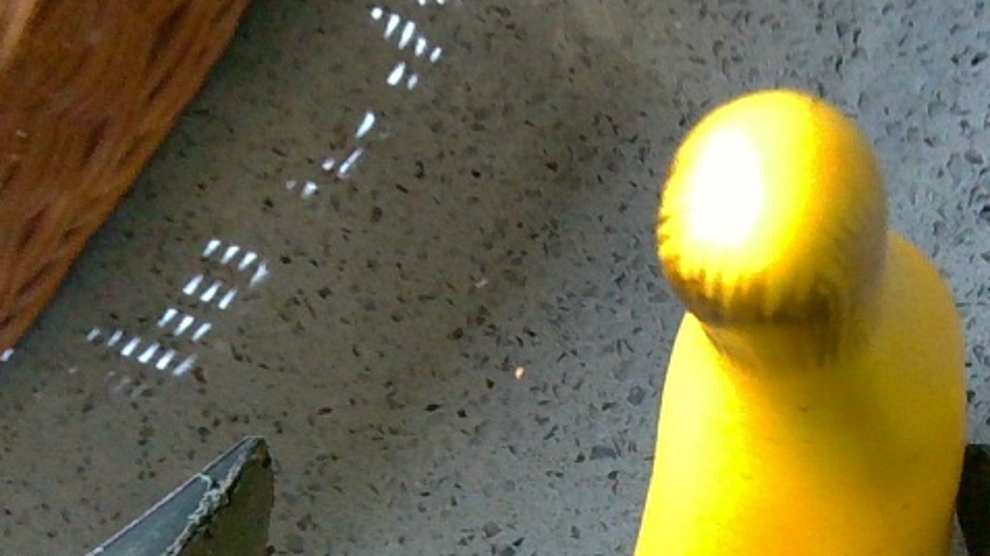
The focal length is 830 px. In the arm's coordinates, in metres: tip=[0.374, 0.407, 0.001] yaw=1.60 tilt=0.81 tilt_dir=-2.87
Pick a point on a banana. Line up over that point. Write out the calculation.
Banana: pixel (798, 480)
Where the gripper would land: (655, 476)
Offset right in the image ≈ 0.021 m
Offset up in the image ≈ -0.002 m
Image right, in the arm's axes = (cos(yaw), sin(yaw)) = (cos(1.60), sin(1.60)) = (-0.029, 1.000)
Image up, in the arm's axes = (-sin(yaw), cos(yaw)) = (-1.000, -0.029)
Move = offset right × image right + offset up × image up = 0.021 × (-0.029, 1.000) + (-0.002) × (-1.000, -0.029) = (0.001, 0.021) m
Goal = tip + move = (0.374, 0.407) + (0.001, 0.021) = (0.375, 0.428) m
Length of the move = √(0.001² + 0.021²) = 0.021 m
Already lined up (within 0.02 m)? 0.021 ≥ 0.02, so no
